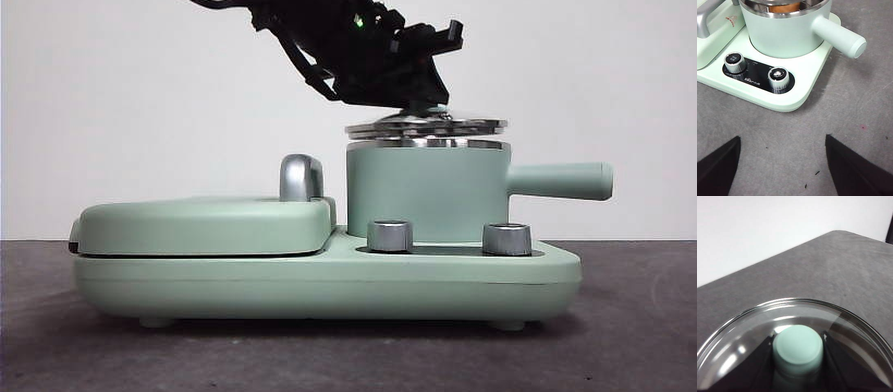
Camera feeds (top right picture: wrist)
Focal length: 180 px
In the gripper's forward direction, the gap from the tips to the orange-brown potato at pixel 782,7 measures 19 cm.
Distance from the fingertips to the pot at pixel 782,32: 21 cm.
In the gripper's frame, the orange-brown potato at pixel 782,7 sits relative to its pointing line, up or down, at 10 cm up.
